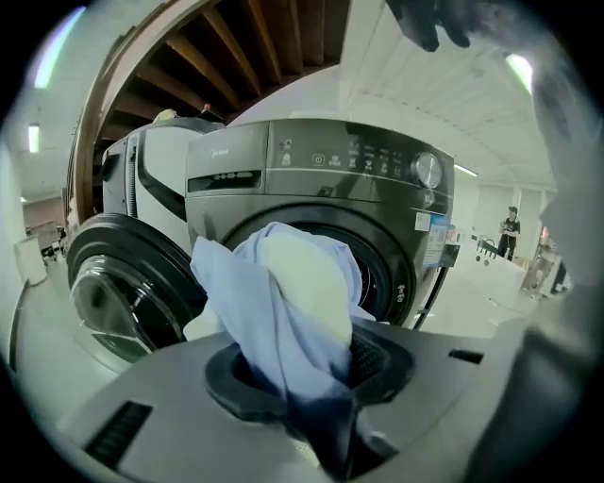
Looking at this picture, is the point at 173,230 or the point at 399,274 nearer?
the point at 399,274

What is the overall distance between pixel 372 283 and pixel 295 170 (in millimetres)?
270

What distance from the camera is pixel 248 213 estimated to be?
0.24 metres

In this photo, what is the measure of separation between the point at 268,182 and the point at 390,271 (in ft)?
0.93

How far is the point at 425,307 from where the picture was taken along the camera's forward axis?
2.789 ft

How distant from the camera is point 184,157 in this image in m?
0.36

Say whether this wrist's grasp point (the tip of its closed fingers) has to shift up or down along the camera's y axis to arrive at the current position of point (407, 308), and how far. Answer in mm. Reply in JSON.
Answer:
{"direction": "down", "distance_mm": 106}

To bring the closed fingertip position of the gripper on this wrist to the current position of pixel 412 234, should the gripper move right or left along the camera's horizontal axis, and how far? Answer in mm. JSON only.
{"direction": "right", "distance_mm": 197}

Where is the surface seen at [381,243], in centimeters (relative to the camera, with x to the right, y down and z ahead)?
(14.3, 0.0, 24.3)

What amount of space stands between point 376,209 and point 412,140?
0.15 metres

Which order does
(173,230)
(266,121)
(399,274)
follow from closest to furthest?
(266,121) < (399,274) < (173,230)

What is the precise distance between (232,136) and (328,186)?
0.641 ft

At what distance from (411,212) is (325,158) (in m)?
0.18

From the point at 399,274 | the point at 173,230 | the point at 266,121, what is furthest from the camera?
the point at 173,230

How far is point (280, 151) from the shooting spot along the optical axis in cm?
20.3

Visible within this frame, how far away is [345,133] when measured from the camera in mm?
187

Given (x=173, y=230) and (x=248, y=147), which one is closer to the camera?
(x=248, y=147)

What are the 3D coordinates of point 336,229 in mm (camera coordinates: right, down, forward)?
(56, -24, 243)

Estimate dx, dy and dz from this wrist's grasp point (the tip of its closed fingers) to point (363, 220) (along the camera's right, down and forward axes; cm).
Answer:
(9.4, -9.4, 12.2)

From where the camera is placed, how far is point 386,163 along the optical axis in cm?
19.6

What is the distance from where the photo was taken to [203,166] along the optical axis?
224 mm

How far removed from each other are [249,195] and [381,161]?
22.8 centimetres

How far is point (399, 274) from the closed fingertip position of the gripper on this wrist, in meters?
0.24

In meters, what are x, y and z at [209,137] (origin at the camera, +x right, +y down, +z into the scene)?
(-0.183, -0.207, 0.208)

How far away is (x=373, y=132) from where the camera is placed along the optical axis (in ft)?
0.60

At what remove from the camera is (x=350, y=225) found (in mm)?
238

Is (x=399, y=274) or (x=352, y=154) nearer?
(x=352, y=154)
